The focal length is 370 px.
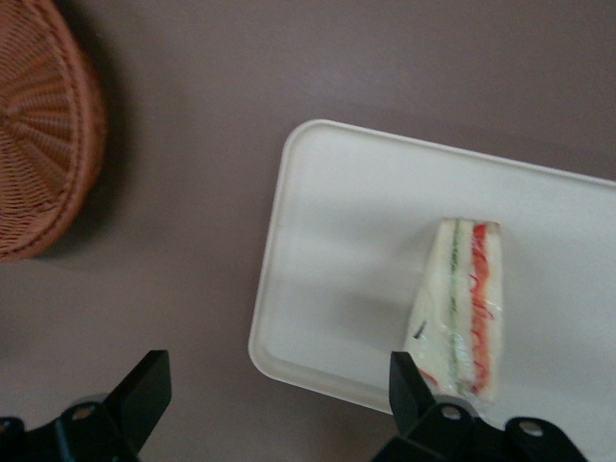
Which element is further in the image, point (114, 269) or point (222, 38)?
point (114, 269)

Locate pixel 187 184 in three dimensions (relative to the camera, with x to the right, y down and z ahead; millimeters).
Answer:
(-121, -51, 366)

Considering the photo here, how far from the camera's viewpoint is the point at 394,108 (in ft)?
1.031

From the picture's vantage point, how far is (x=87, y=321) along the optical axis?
1.412 ft

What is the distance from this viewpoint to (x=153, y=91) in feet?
1.145

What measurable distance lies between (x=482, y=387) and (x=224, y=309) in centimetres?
25.0

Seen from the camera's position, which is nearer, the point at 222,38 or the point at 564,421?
the point at 222,38

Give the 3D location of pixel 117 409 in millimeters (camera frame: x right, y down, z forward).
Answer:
(-58, 52, 112)

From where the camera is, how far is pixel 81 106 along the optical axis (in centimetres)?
30.7

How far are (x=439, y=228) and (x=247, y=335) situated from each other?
0.729 feet

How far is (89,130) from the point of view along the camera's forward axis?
0.314 meters

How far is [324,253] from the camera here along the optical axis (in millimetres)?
355

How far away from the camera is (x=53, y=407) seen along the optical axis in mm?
473

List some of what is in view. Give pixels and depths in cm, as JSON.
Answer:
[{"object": "sandwich", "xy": [461, 306], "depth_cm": 28.0}, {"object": "tray", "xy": [346, 242], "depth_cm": 34.8}]

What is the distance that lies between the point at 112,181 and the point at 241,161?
0.141 meters

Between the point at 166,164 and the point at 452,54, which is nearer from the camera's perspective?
the point at 452,54

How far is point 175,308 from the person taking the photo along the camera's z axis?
1.323 feet

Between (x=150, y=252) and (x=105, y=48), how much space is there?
0.655 feet
